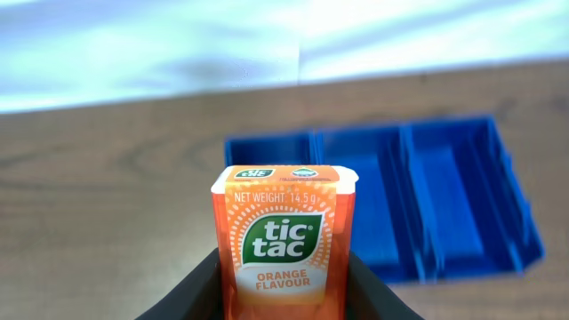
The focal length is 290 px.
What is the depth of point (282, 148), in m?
0.34
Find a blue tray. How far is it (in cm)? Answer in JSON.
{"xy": [462, 265], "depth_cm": 32.6}
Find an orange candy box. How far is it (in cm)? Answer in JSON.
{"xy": [284, 221], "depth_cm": 6.8}
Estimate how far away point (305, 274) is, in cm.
7.2
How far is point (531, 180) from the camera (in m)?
0.38
